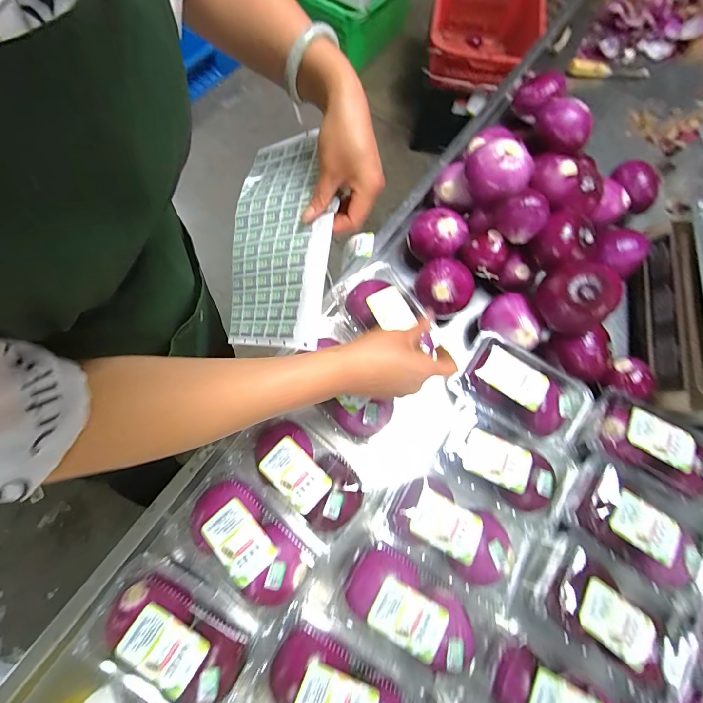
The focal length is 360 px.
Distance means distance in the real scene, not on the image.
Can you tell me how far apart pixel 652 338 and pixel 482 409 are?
0.311 meters

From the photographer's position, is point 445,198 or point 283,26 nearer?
point 283,26

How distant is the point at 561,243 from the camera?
1.668 ft

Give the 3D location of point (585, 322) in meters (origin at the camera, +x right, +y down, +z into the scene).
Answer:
(0.315, -0.039, 0.481)

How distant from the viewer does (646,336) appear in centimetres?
56.1

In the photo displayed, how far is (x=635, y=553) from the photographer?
0.427 meters

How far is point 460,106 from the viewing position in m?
1.389

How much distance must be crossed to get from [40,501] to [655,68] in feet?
6.607

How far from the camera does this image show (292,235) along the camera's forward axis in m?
0.414

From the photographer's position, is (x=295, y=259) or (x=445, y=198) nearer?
(x=295, y=259)

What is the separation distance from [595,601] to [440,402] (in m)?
0.270

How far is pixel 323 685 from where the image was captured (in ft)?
1.197

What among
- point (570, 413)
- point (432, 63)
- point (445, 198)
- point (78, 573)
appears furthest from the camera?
point (432, 63)

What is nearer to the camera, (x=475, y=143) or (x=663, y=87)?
(x=475, y=143)

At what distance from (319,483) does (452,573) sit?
187 millimetres

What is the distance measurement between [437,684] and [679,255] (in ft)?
2.217

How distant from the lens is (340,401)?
45.5cm

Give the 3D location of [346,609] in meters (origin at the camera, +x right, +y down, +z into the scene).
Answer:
(-0.005, 0.299, 0.414)

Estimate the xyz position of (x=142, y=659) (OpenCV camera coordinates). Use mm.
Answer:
(-210, 309, 357)

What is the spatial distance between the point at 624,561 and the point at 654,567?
0.029 metres

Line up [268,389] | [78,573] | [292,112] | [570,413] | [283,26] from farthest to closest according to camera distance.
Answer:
1. [292,112]
2. [78,573]
3. [570,413]
4. [283,26]
5. [268,389]

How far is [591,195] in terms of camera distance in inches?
21.23

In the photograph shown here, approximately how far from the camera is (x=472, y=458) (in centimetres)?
45.2
